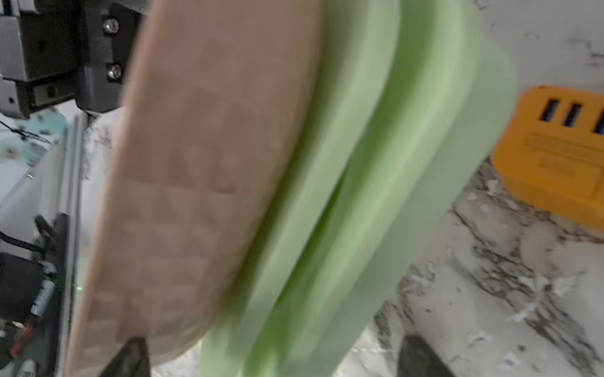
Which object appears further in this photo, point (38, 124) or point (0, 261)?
point (38, 124)

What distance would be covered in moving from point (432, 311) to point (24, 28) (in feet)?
0.76

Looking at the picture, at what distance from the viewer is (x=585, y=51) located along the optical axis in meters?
0.24

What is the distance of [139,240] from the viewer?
7.6 cm

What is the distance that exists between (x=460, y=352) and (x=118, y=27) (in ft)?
0.71

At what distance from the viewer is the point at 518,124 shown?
0.21 meters

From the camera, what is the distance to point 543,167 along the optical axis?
20.1 cm

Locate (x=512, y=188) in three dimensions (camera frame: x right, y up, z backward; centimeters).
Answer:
(10.4, 0.2, -22.0)

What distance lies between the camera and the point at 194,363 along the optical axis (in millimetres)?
318

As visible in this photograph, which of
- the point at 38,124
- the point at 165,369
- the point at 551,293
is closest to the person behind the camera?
the point at 551,293

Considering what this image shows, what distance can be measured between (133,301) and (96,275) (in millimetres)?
12

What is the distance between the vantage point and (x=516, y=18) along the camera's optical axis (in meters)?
0.27

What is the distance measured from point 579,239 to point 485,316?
0.06 m

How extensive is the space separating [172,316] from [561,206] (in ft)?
0.60

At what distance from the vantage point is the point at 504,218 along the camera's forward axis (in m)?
0.23

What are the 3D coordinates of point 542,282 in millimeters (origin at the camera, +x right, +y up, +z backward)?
(112, -39, -214)

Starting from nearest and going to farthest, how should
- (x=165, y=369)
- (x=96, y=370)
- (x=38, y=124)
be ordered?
1. (x=96, y=370)
2. (x=165, y=369)
3. (x=38, y=124)

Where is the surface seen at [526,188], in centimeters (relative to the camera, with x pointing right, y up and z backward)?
(10.5, 0.2, -21.0)

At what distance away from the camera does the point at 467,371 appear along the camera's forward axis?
0.721 feet

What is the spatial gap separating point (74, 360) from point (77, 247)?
0.46 m

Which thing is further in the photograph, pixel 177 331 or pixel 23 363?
pixel 23 363

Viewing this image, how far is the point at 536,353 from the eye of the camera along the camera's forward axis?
20.6 cm
